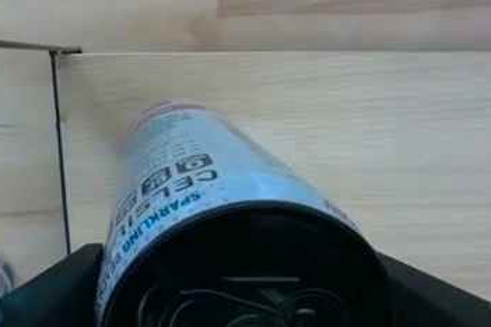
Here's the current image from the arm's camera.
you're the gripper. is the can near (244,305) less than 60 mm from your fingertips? Yes.
